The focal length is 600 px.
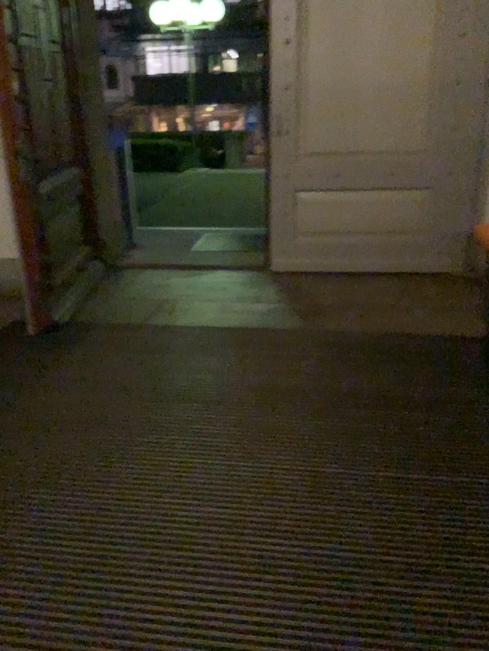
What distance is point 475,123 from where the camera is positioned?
4.16m

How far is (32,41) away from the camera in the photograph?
12.4ft

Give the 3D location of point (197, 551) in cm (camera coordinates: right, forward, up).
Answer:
(-15, 196, -73)

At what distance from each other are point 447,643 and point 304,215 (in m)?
3.47

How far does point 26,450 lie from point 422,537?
62.1 inches

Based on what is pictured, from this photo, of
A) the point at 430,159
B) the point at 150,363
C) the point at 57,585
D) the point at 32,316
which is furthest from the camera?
the point at 430,159

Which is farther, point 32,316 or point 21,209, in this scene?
point 32,316

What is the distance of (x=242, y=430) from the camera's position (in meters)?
2.64

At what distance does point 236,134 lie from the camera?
15.4 feet

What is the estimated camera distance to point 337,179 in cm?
453

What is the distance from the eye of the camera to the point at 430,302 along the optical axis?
13.4 ft

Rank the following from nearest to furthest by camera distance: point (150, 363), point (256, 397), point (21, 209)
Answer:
point (256, 397)
point (150, 363)
point (21, 209)

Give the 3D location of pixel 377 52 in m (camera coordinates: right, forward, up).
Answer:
(0.93, 4.19, 1.91)

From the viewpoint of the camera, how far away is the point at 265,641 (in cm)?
165

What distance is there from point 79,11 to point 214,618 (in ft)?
15.5

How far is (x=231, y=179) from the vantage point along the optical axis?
4774 mm

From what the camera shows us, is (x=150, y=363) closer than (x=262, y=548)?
No

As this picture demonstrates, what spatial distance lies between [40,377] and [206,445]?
43.0 inches

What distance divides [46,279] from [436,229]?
2.86 metres

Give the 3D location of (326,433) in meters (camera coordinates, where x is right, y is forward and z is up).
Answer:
(0.35, 2.61, -0.47)

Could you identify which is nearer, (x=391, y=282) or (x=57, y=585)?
(x=57, y=585)

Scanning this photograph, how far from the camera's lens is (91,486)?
2267mm

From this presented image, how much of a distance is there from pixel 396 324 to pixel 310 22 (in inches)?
87.4
